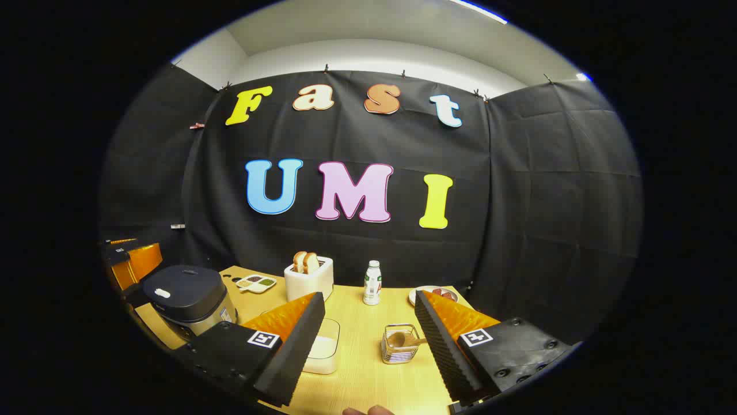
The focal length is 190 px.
| camera range to the divided dish at (256, 282) | 645 mm. |
| which nearer the small bottle at (372, 282) or the white toaster at (309, 276) | The white toaster. |
| lens-to-point (529, 191) distance | 725 mm. |
| camera-nearest of point (482, 139) and point (269, 212) | Point (269, 212). |
| est. distance the white toaster at (309, 276) to the small bottle at (372, 282) | 224 mm. |
| straight-line distance point (278, 286) to point (217, 244) | 474 mm. |
| distance from point (529, 191) to the divided dish at (256, 282) | 1454 mm. |
| point (278, 286) or point (372, 340) in front | Point (372, 340). |
